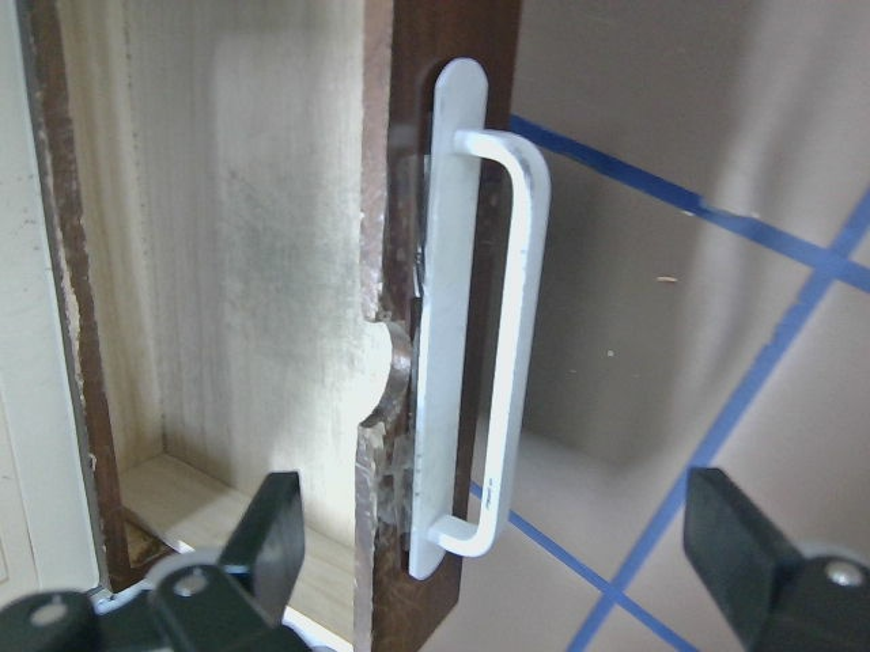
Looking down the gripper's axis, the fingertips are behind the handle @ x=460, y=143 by 0.061 m.
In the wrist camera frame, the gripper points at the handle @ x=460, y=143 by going up.
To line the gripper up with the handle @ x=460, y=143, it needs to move 0.008 m left.
